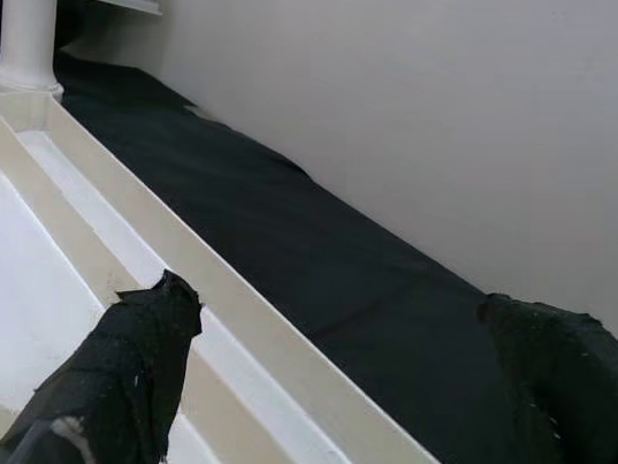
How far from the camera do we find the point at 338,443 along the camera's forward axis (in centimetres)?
21.4

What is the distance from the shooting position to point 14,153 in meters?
0.33

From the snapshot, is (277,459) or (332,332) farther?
(332,332)

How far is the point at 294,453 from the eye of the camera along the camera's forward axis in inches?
7.99

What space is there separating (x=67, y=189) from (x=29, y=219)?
3.7 cm

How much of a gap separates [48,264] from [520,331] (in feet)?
0.84

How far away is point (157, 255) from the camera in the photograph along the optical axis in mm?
295

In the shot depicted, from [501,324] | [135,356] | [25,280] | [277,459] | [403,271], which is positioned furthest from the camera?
[403,271]

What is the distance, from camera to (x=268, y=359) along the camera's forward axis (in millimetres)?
242

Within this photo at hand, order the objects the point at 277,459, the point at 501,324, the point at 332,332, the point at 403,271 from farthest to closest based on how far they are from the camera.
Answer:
the point at 403,271 → the point at 332,332 → the point at 277,459 → the point at 501,324

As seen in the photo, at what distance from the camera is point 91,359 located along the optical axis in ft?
0.21

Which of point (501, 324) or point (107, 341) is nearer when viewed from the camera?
point (107, 341)

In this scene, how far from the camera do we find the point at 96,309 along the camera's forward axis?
0.811ft

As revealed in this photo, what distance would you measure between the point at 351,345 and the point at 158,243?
144 mm

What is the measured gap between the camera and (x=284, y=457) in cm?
18.8

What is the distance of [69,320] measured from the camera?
0.23 m

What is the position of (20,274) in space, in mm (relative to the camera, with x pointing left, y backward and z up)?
(152, -245, -23)

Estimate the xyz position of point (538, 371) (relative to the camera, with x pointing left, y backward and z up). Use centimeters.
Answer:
(-4.0, -8.0, -2.4)

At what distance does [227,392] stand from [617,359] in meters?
0.17

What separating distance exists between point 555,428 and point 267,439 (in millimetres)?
147

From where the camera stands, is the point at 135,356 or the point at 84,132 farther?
the point at 84,132

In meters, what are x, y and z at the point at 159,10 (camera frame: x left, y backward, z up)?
(0.246, -0.781, 0.362)

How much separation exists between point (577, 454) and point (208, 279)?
226mm
